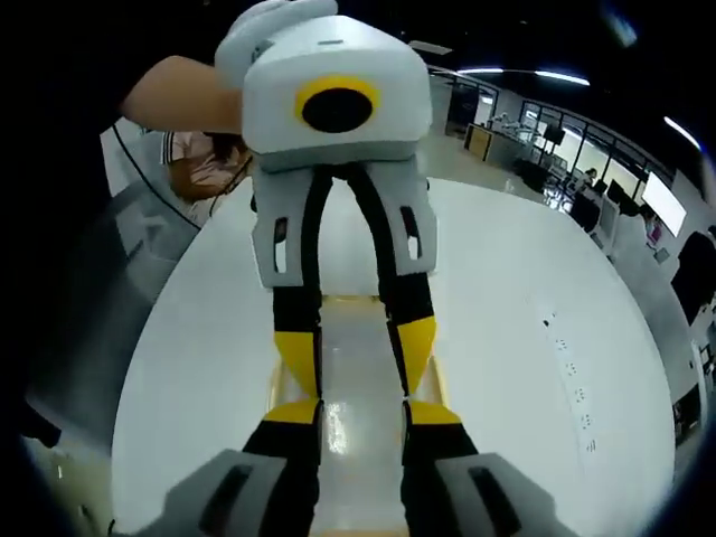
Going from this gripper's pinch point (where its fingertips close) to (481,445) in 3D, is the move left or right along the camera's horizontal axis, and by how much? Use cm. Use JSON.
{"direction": "right", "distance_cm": 10.9}

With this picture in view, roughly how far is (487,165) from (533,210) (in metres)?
4.411

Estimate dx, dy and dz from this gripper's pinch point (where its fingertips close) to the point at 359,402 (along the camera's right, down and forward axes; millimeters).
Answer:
(-11, 51, 75)

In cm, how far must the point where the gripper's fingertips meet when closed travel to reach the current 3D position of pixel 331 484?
11.8

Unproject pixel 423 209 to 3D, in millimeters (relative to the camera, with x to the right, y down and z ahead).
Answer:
(33, -40, 112)

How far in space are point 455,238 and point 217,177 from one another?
3.123 feet

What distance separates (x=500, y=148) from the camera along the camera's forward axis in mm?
3404

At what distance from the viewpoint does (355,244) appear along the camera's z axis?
14.21 inches

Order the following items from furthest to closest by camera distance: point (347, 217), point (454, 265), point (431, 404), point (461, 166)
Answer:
point (461, 166) > point (347, 217) > point (454, 265) > point (431, 404)

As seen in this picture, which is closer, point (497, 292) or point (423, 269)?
point (423, 269)

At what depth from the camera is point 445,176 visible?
9.351 ft

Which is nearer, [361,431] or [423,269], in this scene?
[423,269]

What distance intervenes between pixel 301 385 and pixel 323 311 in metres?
0.156

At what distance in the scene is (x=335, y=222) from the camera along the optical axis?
1.324ft

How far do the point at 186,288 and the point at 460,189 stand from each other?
67.3 cm

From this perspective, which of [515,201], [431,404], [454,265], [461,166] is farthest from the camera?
[461,166]

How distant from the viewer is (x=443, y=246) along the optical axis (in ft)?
1.233

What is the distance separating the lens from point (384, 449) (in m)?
0.173

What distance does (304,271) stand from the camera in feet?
0.373

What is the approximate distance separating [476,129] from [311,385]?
17.902ft

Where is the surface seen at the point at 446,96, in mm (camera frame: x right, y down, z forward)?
(2199, -4810, 4140)

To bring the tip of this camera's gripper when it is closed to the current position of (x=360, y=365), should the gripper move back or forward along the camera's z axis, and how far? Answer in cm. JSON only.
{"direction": "forward", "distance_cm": 10.2}

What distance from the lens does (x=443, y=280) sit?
0.321 metres

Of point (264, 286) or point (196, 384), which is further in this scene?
point (196, 384)

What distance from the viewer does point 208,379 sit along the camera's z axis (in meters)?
0.198

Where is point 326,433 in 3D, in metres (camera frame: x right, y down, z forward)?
(-0.029, 0.129, 0.180)

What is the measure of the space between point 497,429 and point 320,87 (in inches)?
11.33
